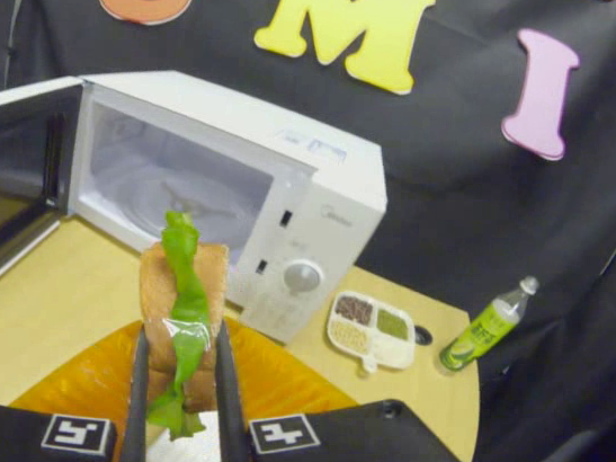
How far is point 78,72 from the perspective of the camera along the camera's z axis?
25.91 inches

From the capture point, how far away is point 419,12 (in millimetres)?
596

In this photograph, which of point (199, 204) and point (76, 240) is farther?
point (199, 204)

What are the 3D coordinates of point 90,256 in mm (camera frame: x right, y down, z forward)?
(-298, 49, 437)

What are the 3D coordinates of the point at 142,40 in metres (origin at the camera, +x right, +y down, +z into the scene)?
(-0.339, -0.487, 0.635)

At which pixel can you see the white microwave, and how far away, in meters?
[324, 186], 0.366 meters

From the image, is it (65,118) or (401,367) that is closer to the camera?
(65,118)

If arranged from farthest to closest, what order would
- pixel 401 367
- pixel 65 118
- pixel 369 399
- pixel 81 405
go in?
pixel 401 367, pixel 369 399, pixel 65 118, pixel 81 405

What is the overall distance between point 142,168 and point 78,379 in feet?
1.815

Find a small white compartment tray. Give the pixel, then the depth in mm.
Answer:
(372, 327), 569 mm

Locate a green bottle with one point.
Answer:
(488,323)

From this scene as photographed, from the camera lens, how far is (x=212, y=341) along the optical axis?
131 millimetres

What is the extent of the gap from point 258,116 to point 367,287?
1.353 feet

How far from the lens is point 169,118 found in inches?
15.40

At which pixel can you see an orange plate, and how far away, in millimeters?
(279, 383), 107 millimeters

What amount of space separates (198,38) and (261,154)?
473 mm

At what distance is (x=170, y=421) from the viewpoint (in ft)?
0.380

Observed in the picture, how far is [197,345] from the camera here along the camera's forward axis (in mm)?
127

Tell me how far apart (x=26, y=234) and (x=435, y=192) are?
747mm

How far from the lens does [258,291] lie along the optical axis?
43.5 centimetres

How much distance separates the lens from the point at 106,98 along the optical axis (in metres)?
0.381
